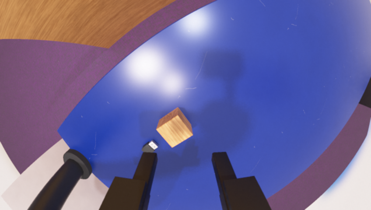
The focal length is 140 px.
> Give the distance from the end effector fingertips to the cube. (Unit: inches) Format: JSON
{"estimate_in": 3.5}
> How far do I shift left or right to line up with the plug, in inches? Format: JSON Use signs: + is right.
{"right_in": -2.6}
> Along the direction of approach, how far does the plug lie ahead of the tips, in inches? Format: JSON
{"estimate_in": 4.4}
